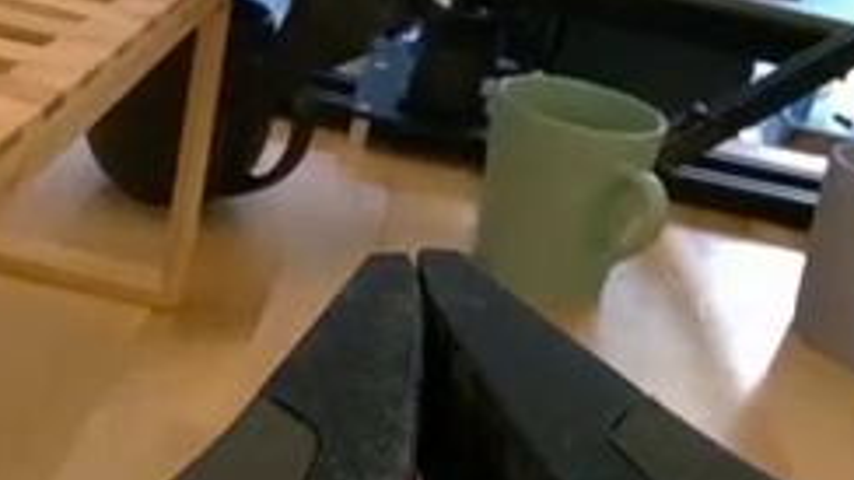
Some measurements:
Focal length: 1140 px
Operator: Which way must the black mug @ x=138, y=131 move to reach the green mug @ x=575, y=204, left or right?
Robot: Right.
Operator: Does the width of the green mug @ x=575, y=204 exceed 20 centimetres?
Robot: Nope.
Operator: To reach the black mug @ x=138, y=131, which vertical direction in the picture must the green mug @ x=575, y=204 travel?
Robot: Up.
